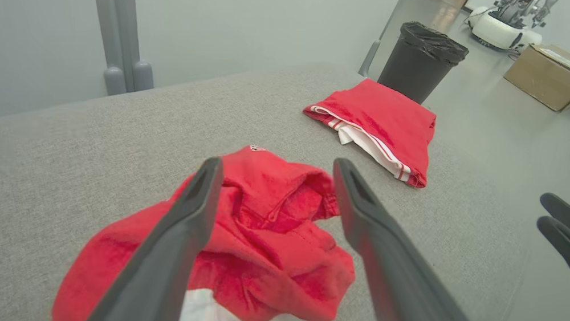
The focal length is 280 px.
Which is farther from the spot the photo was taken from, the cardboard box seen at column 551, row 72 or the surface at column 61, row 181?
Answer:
The cardboard box seen at column 551, row 72
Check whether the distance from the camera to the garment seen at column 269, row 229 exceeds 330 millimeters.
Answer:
Nope
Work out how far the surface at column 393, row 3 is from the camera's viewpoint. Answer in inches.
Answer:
41.9 inches
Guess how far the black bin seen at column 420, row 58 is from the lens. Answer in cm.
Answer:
110.5 centimeters
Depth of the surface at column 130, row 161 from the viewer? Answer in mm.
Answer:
277 millimeters
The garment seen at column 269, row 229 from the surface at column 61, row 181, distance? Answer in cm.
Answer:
21.1 centimeters
